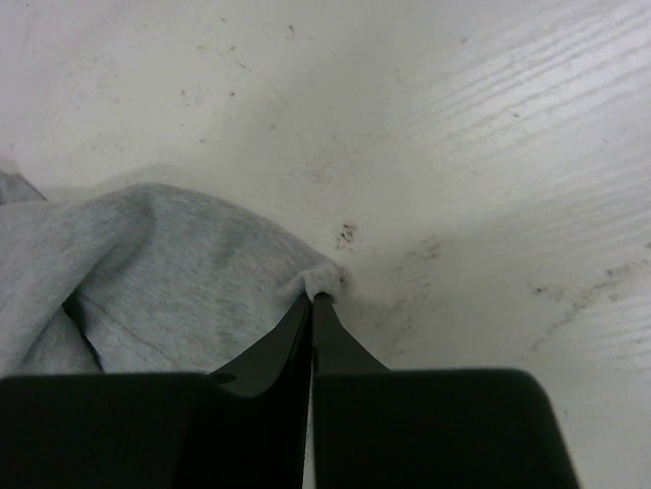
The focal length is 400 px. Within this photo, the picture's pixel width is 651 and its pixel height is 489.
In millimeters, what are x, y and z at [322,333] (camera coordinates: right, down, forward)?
(-1, 22, 101)

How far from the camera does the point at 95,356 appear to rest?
0.671 ft

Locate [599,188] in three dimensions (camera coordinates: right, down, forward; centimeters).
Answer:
(8.0, -1.7, 11.6)

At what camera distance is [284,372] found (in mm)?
78

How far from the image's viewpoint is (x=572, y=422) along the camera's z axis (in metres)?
0.129

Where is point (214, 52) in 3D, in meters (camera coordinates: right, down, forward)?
(-0.047, -0.081, 0.165)

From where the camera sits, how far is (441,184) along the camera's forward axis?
0.135 metres

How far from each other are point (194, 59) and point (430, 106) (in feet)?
0.341

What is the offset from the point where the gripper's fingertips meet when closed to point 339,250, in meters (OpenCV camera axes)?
(0.010, -0.018, 0.006)

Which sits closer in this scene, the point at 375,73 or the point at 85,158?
the point at 375,73

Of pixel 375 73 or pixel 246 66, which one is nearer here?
pixel 375 73

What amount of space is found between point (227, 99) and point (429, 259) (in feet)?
0.343

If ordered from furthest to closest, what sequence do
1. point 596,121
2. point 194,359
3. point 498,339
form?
point 194,359 > point 498,339 > point 596,121

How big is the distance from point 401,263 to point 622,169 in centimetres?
7.2

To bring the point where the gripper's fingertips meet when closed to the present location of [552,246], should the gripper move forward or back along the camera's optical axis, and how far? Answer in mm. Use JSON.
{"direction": "back", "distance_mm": 26}

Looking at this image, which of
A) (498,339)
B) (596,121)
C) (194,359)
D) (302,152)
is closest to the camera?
(596,121)

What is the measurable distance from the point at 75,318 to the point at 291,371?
0.172 meters

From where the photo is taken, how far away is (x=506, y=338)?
134 millimetres

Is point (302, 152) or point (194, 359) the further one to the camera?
point (194, 359)

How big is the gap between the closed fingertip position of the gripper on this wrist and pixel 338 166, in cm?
5.0

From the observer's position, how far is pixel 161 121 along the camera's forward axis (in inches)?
7.19

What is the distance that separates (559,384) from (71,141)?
0.249 metres

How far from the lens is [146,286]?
0.188m

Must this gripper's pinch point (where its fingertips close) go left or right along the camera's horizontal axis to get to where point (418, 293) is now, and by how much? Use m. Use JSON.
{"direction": "right", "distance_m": 0.038}

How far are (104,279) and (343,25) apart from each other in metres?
0.156

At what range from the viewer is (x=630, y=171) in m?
0.112

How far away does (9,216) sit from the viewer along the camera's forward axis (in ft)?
0.653
